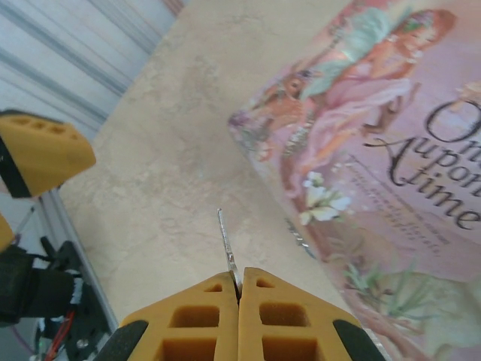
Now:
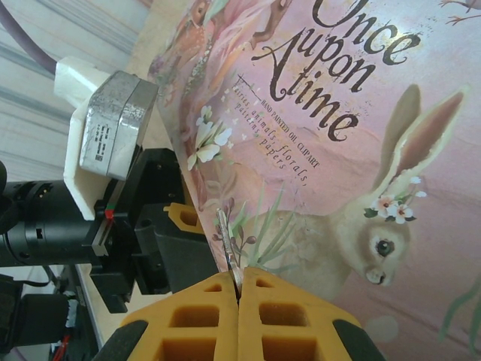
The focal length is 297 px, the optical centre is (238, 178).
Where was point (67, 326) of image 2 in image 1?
[71, 302]
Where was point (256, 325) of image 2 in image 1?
on the gripper
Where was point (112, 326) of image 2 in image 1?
[127, 305]
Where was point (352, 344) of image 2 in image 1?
on the gripper
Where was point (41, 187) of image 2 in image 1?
moved
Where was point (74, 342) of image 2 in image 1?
[80, 318]
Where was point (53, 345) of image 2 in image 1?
[52, 320]
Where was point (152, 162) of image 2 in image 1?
moved
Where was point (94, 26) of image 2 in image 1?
[119, 19]
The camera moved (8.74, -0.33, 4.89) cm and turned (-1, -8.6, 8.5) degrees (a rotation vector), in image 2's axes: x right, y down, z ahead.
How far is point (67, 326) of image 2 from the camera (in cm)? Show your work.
Match in image 1: (71, 302)
Lens distortion: small
With the camera's turn undone = (71, 302) rotated by (1, 8.6, -8.5) degrees = (144, 307)
Shift in x = 144 - 67 = 77 px
Pixels from centre = 144 - 238 = -94 px
Depth = (focal length * move right - pixels from centre * move ahead) / shift = (297 * 8.74 - (-94) * 4.89) / 77 = (2595.78 - (-459.66)) / 77 = 3055.44 / 77 = 39.7 cm
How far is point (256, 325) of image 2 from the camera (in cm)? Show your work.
Match in image 1: it moves with the camera, so can't triangulate
Depth by eye: about 6.2 cm
